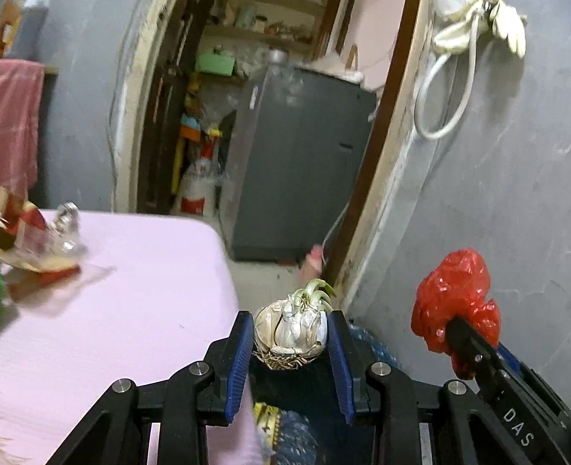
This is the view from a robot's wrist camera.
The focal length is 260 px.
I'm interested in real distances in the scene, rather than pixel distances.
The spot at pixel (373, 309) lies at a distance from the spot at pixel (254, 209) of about 23.6 inches.
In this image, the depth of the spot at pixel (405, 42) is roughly 23.3 inches.
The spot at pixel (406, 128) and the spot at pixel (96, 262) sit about 29.9 inches from each other.
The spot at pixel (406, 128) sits 25.5 inches from the camera.
